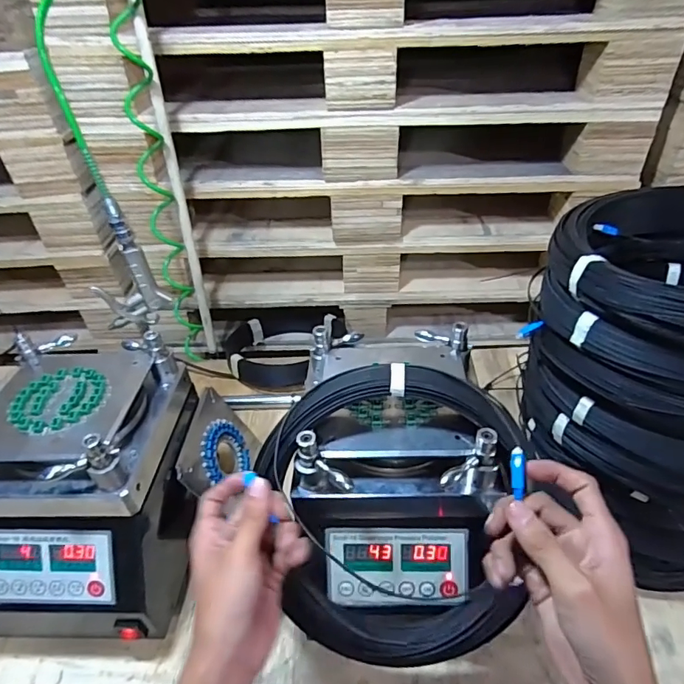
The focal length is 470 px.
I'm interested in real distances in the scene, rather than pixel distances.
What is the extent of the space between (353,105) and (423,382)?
0.587m

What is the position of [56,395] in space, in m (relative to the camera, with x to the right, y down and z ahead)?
(-0.341, 0.065, 0.573)

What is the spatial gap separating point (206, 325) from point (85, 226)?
0.314 metres

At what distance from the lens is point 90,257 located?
1.029 m

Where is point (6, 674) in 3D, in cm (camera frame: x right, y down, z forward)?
(-41.9, 41.6, 59.2)

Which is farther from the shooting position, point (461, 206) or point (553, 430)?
point (461, 206)

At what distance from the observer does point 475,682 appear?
54.9 centimetres

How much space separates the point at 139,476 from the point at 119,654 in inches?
9.86

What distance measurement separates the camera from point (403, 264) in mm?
1187

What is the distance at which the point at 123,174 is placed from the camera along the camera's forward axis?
91.7cm

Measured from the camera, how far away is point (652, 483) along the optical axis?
0.482 m

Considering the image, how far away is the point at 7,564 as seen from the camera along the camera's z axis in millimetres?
543

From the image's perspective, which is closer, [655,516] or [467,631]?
[467,631]

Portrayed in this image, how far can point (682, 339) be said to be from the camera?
0.397 meters

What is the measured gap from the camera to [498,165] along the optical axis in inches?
37.27

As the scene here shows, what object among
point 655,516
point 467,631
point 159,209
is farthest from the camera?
point 159,209

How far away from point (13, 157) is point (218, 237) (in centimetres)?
39.1

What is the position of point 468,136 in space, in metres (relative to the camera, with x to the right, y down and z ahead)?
(0.302, -0.489, 1.137)

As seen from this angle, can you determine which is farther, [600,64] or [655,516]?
[600,64]

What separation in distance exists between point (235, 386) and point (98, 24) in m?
0.669

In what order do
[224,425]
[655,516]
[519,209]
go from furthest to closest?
[519,209] > [224,425] > [655,516]

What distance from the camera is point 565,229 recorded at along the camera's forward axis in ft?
1.740

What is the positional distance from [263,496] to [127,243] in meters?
0.402
